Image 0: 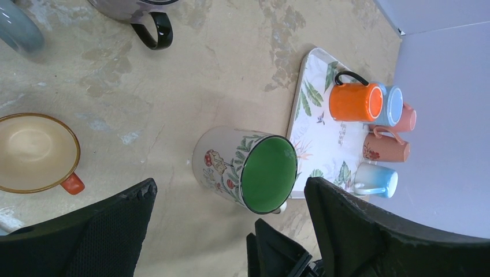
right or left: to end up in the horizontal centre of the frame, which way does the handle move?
Right.
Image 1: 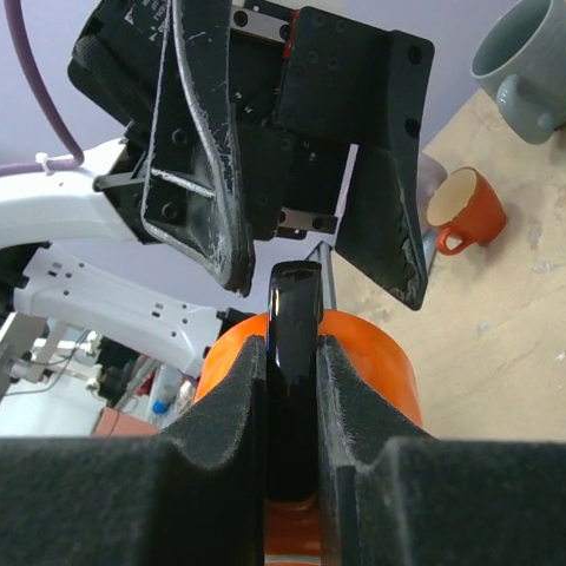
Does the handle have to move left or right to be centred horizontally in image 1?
Left.
